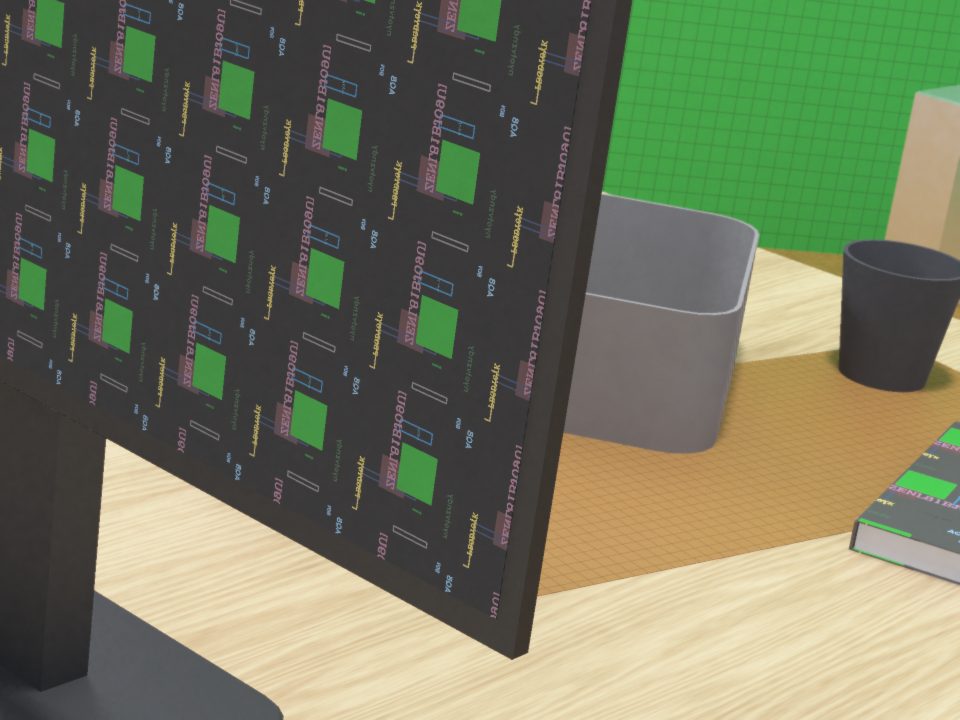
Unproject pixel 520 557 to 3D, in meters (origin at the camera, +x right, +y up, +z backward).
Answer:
(0.013, -0.064, -0.687)

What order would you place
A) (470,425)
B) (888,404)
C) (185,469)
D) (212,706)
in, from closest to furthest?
(470,425) < (185,469) < (212,706) < (888,404)

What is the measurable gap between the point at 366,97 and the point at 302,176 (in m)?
0.043

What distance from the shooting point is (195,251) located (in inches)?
30.20

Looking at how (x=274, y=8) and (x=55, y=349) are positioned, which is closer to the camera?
(x=274, y=8)

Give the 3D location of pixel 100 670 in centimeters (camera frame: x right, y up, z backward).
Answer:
(-16.6, -13.5, -92.3)

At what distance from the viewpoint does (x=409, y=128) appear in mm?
686

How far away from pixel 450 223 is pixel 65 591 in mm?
302

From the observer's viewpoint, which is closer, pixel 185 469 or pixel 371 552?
pixel 371 552

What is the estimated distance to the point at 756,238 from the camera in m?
1.416

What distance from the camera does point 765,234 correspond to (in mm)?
3916

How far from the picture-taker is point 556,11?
2.090 feet

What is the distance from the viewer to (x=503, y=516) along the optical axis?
68.8 cm

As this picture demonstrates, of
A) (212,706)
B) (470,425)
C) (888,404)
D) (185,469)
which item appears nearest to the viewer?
(470,425)

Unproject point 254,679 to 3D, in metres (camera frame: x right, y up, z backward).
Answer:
(-0.102, -0.144, -0.954)

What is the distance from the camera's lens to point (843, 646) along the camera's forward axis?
1065 mm

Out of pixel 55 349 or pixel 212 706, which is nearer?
pixel 55 349

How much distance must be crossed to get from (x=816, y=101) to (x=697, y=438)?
8.705ft

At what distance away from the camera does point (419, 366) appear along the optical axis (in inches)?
27.62

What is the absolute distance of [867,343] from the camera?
142.6 cm

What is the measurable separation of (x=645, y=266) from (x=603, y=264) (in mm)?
30

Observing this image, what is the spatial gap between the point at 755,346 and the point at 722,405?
0.666 ft

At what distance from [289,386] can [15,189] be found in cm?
16.4
